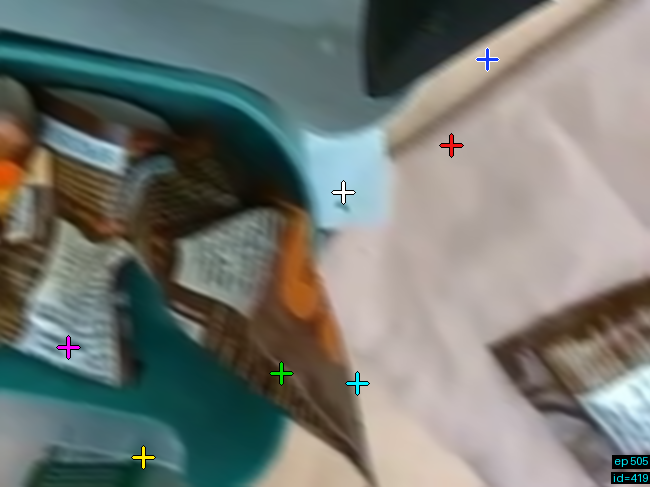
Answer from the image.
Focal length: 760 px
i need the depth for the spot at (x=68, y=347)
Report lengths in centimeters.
About 27.7 centimeters
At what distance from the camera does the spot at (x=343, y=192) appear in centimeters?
About 27.1 centimeters
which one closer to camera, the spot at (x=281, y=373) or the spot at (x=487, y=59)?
The spot at (x=281, y=373)
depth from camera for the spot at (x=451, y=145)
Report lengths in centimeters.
About 26.9 centimeters
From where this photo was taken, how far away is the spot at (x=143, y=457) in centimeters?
About 27.0 centimeters
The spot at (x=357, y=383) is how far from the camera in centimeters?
About 33.0 centimeters
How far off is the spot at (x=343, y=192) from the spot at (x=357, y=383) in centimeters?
About 9.8 centimeters
